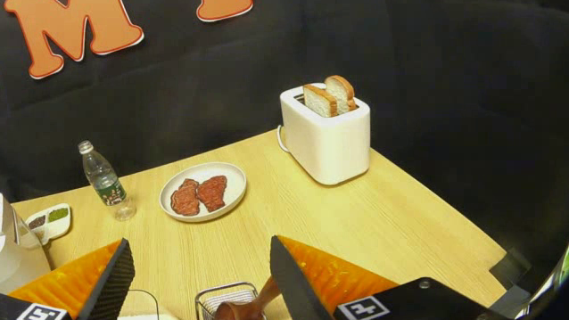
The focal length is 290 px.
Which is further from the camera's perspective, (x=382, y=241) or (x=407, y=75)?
(x=407, y=75)

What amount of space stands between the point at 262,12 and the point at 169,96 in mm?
355

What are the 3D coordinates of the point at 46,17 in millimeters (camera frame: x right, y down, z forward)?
(-572, -399, 437)

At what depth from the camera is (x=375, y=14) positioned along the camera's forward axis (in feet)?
2.49

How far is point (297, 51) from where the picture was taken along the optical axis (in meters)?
0.74

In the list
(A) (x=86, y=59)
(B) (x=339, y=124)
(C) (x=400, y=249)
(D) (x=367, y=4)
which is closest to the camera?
(C) (x=400, y=249)

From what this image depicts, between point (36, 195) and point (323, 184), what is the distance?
887 mm

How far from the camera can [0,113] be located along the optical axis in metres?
0.50

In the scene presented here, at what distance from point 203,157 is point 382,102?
0.61 m

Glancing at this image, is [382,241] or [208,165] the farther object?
[208,165]

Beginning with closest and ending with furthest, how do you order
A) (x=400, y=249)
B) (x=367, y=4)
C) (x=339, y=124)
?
1. (x=400, y=249)
2. (x=339, y=124)
3. (x=367, y=4)

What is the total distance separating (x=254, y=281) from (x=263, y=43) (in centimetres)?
62.7

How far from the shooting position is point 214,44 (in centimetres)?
64.8

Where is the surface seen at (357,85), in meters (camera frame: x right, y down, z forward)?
(0.240, -0.251, 0.855)

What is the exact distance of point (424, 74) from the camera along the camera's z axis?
0.77 metres

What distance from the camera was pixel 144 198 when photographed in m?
0.60

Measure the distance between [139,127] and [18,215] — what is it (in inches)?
16.50

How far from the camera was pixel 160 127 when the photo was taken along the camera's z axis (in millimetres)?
711

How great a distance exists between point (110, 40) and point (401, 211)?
757 mm

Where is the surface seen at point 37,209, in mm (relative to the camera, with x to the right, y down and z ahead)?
(-668, 201, 576)

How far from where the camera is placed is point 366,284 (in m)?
0.11

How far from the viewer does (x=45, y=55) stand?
48.8cm

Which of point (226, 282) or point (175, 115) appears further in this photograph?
point (175, 115)
